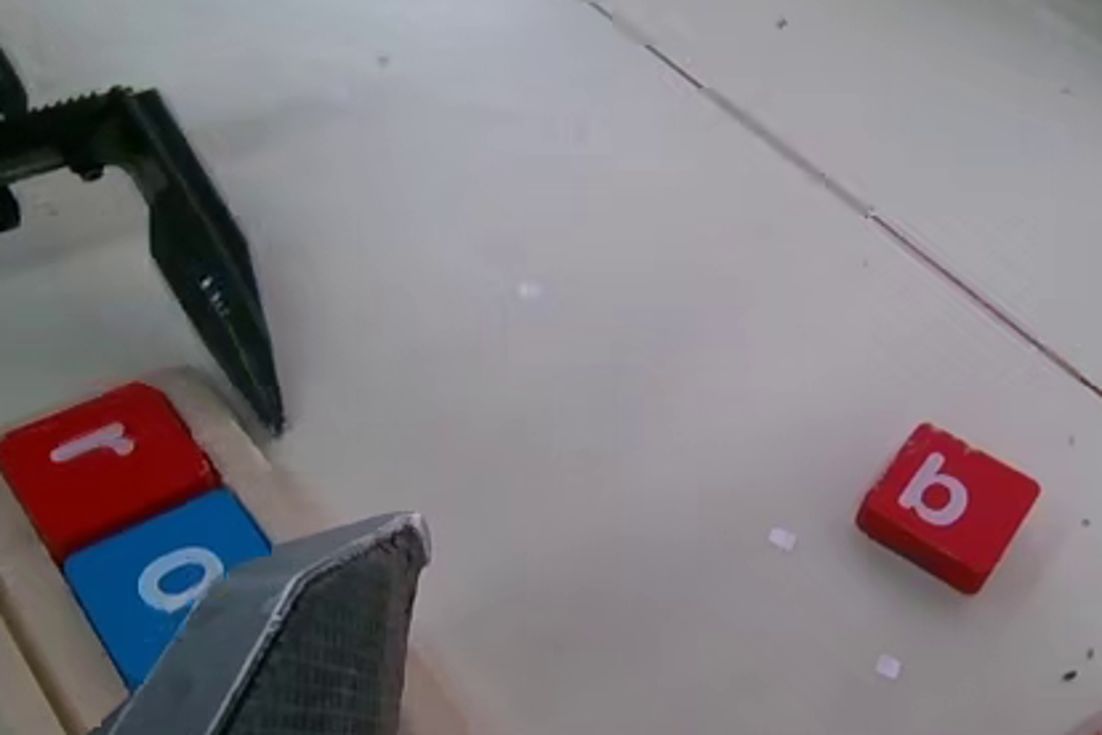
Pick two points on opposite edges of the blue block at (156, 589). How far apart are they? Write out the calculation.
Physical size ≈ 3.3 cm
Edge pixels: (93, 627), (259, 530)
Apparent size = √((259 − 93)² + (627 − 530)²) = 192 px
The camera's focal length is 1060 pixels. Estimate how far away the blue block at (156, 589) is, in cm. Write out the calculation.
Distance = focal length × physical size ÷ apparent size = 1060 × 3.3 ÷ 192 = 18.2 cm
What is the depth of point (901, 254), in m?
0.284
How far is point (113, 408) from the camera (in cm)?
21.5
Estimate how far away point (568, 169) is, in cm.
29.3
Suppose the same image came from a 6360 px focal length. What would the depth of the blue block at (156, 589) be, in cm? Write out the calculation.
Distance = focal length × physical size ÷ apparent size = 6360 × 3.3 ÷ 192 = 109.3 cm
